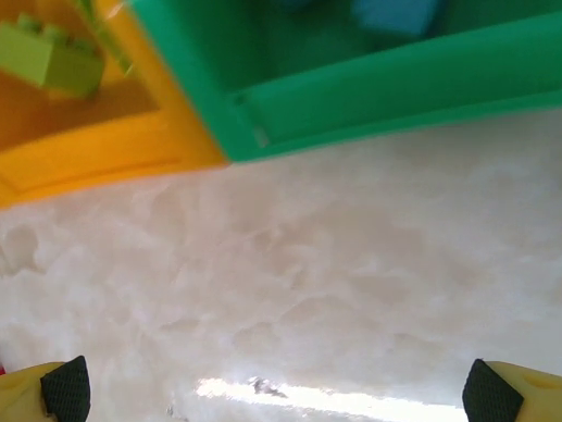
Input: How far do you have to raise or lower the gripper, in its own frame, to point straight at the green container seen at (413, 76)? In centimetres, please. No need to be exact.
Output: 6 up
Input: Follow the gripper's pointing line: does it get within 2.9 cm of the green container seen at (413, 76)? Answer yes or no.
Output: no
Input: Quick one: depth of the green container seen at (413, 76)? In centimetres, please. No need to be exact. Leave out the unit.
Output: 12
